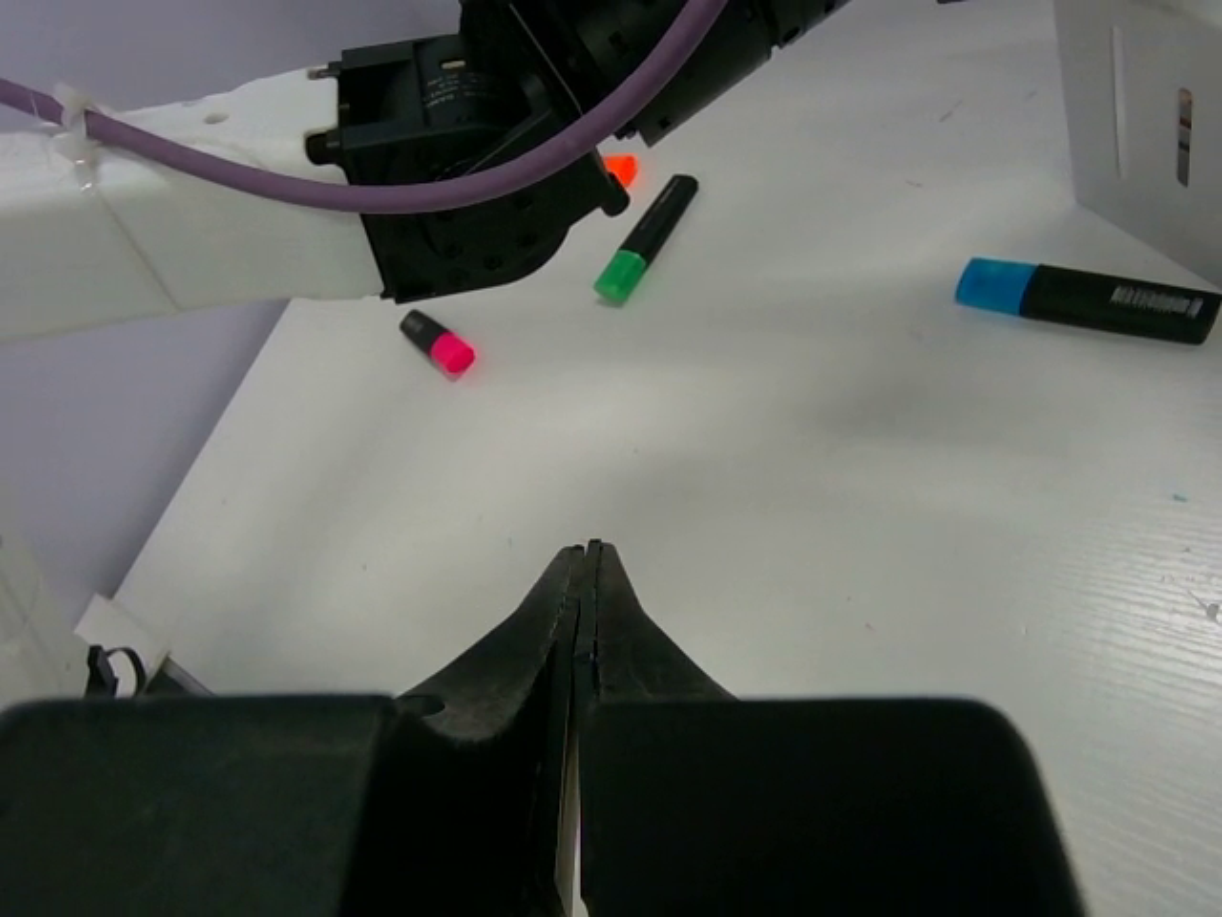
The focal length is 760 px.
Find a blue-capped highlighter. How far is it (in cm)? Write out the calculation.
Pixel: (1079, 297)
Opposite edges: (1083, 327), (1092, 274)
Size in pixels = √((1092 − 1083)² + (327 − 274)²) = 54 px
Real size ≈ 2.5 cm
Distance from the camera = focal length × real size / size in pixels = 760 × 2.5 / 54 = 35.2 cm
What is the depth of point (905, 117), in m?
0.460
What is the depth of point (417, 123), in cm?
21.6
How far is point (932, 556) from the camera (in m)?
0.337
